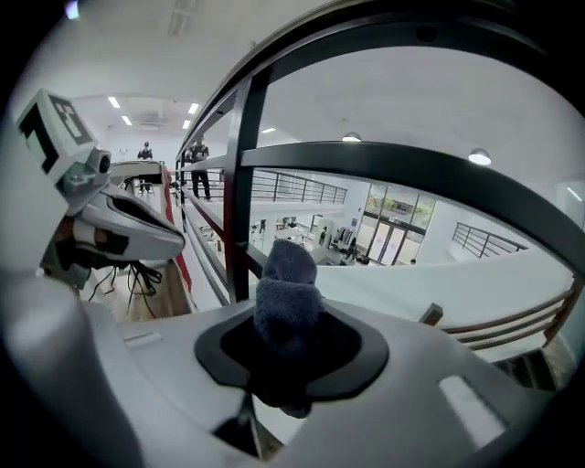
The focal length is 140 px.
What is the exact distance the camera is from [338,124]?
382.1 centimetres

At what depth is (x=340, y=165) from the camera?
0.13 metres

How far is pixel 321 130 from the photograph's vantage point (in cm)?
389.7

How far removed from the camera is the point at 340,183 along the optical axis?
6.96m

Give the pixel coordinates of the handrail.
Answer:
(384, 24)

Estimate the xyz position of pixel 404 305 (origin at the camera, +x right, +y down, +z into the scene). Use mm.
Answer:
(1220, 836, 1203)

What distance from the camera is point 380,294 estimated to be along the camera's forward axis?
55.05 inches

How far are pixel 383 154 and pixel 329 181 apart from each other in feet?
22.23

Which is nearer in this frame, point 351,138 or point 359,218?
point 351,138

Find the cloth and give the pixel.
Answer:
[288,292]

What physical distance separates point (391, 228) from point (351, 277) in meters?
6.36

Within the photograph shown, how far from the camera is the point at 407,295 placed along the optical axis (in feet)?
3.91

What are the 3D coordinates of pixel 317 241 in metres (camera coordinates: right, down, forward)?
(1.336, 0.631, 8.340)

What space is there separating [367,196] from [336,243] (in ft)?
10.43

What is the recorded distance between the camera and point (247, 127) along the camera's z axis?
0.659 ft

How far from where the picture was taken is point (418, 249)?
5.53m

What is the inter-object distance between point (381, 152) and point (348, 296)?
1.94m

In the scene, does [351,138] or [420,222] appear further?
[420,222]

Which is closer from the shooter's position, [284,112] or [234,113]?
[234,113]
